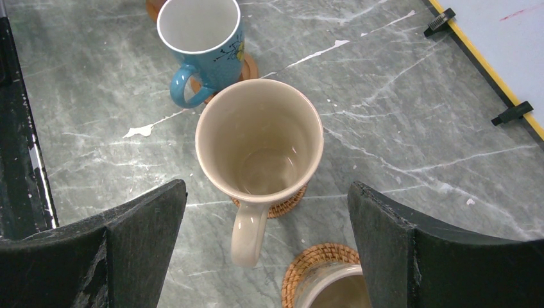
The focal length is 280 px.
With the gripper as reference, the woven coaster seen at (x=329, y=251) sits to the right.
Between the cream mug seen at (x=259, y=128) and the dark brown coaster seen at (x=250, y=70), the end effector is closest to the cream mug.
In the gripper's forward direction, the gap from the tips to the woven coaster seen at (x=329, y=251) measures 3.4 cm.
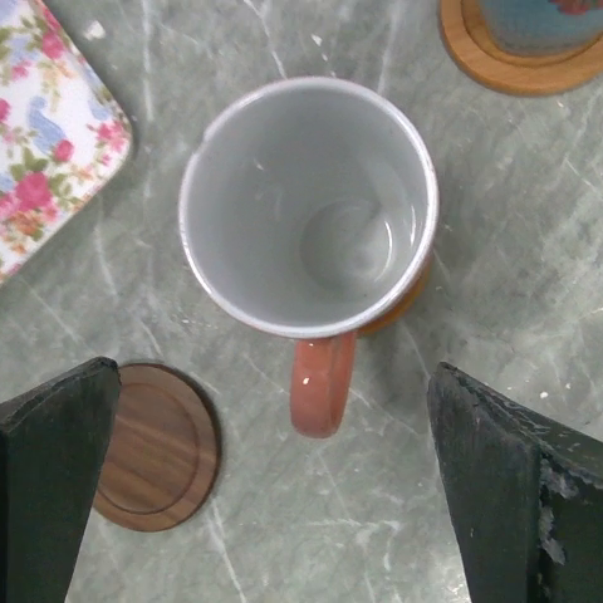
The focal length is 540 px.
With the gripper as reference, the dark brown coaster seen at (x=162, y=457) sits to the left.
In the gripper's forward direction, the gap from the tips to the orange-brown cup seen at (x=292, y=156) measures 8.7 cm.
